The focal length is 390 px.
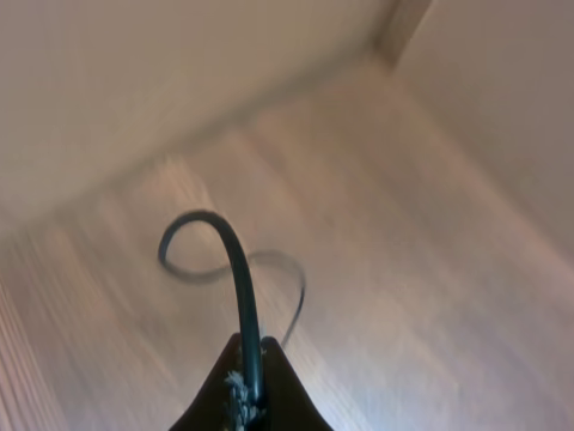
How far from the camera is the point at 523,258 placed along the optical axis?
1.892 ft

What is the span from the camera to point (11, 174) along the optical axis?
397mm

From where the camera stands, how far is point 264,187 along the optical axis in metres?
0.562

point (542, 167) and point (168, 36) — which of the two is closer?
point (168, 36)

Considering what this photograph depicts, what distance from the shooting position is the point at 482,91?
21.91 inches

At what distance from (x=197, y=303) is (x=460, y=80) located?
48.1cm

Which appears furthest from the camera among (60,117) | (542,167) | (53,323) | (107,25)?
(542,167)

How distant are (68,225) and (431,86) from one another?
0.573 metres

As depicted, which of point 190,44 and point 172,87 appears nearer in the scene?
point 190,44

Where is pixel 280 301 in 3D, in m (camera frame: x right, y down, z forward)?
(-0.009, 0.110, 0.503)

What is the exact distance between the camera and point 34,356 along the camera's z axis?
436 millimetres

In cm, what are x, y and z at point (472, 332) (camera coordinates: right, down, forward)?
(24.2, 15.3, 52.4)

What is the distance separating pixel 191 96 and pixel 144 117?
68 millimetres

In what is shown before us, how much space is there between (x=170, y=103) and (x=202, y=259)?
0.669ft

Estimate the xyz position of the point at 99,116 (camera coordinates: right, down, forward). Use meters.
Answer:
(-0.209, -0.110, 0.419)

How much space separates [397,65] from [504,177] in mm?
245

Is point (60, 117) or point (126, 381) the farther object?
point (126, 381)

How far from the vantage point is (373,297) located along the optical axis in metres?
0.523

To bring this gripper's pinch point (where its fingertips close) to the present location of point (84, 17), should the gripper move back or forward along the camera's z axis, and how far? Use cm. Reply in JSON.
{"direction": "forward", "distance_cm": 22.1}

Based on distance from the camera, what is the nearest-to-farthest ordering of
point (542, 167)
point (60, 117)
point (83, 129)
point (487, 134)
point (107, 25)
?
point (107, 25)
point (60, 117)
point (83, 129)
point (542, 167)
point (487, 134)

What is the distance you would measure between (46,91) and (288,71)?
356 mm

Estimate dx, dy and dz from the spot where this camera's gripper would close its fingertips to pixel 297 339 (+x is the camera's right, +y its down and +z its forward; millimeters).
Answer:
(20, 121, 393)

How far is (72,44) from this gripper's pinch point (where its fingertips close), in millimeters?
348

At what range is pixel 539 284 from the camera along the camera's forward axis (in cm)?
56.4

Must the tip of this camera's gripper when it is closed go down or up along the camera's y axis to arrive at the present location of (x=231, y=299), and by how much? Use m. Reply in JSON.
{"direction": "down", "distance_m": 0.074}

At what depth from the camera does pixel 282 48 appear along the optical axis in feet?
1.774

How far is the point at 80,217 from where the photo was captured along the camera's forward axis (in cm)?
50.7
